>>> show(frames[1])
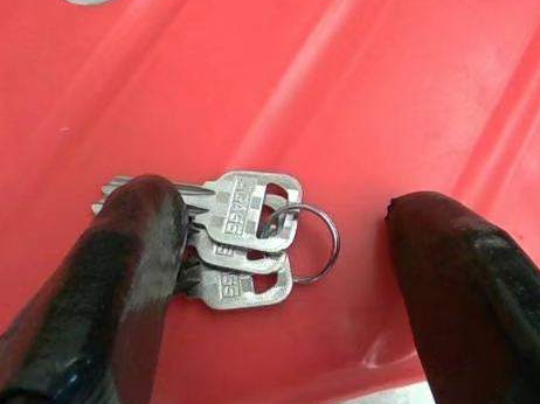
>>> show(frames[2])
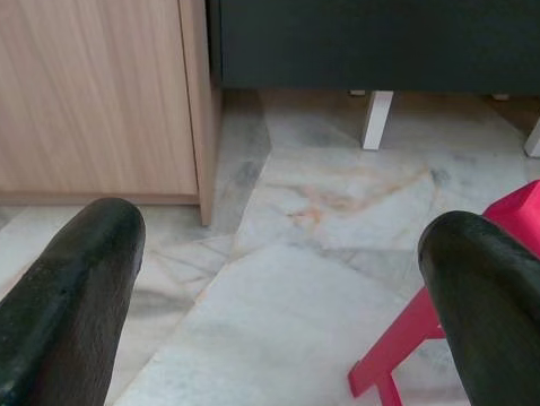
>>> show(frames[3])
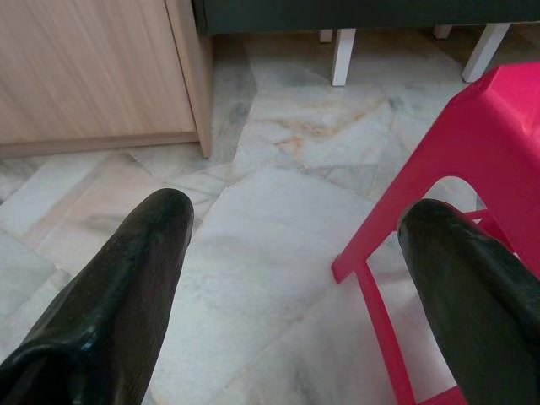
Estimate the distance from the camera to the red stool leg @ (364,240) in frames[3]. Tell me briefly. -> Depth: 0.524 meters.
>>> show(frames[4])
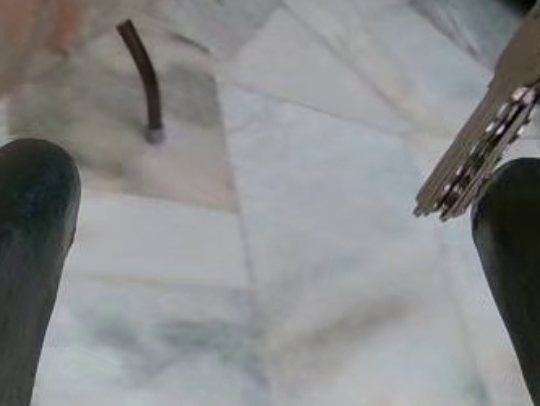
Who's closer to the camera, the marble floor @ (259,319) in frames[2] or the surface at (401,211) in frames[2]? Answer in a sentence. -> Pretty sure it's the marble floor @ (259,319) in frames[2].
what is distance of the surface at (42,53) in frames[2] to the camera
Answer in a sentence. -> I'd say 0.661 meters.
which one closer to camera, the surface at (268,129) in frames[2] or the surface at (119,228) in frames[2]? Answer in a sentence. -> The surface at (119,228) in frames[2] is closer to the camera.
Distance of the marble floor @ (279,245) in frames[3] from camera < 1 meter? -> yes
